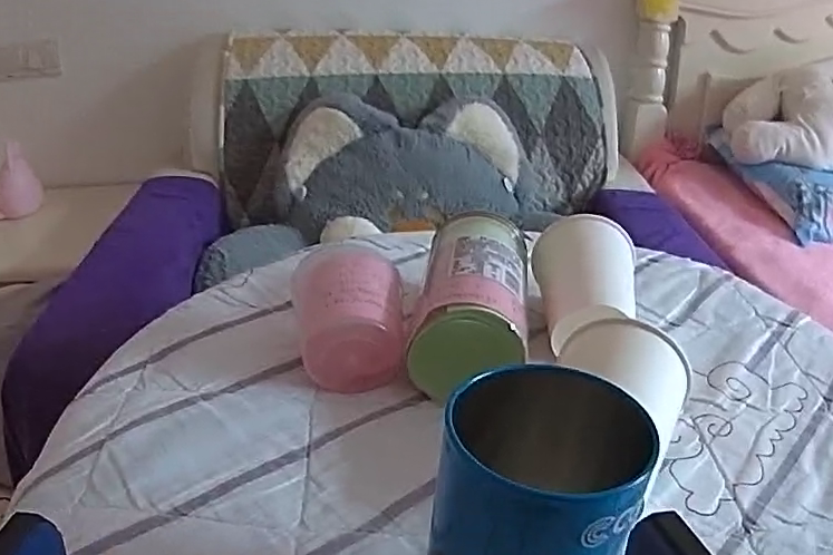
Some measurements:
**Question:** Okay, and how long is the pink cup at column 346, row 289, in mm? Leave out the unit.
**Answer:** 87

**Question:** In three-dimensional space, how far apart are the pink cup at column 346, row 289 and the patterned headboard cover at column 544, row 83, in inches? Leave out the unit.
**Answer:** 35.3

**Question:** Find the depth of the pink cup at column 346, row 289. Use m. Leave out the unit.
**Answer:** 0.384

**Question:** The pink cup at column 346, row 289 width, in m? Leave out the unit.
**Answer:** 0.056

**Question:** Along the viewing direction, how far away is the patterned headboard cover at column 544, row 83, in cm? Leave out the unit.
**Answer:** 110.8

